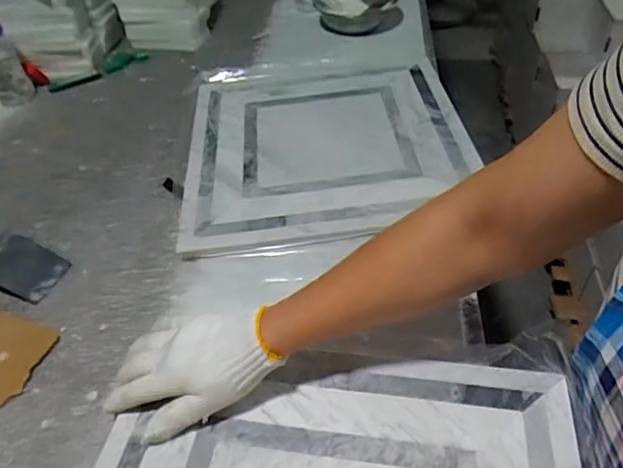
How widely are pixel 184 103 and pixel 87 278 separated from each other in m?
0.394

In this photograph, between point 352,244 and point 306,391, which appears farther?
point 352,244

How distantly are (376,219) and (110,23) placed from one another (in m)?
0.847

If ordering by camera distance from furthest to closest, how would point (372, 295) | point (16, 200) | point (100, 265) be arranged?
point (16, 200) > point (100, 265) > point (372, 295)

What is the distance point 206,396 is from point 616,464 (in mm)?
312

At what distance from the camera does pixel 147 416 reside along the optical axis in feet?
1.554

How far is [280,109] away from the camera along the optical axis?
2.800 feet

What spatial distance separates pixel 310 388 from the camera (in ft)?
1.574

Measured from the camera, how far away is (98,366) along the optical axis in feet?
1.813

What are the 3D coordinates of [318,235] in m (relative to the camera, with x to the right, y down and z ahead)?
(0.008, 0.002, 0.623)

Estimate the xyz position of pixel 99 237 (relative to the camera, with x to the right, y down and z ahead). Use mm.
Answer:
(-288, 5, 701)

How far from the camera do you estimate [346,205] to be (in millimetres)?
651

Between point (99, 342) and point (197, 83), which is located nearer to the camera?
point (99, 342)

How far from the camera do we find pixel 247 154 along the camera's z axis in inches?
29.32

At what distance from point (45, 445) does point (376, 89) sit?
68.5 cm

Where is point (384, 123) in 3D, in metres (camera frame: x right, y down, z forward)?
(0.111, -0.169, 0.780)

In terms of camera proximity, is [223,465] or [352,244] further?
[352,244]

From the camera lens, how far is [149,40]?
115.9 centimetres

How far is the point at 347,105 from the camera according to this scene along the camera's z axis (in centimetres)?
84.0

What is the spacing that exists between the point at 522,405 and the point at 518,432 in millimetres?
26

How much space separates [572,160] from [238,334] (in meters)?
0.295

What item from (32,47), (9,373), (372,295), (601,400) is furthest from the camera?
(32,47)

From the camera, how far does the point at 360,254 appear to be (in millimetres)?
439
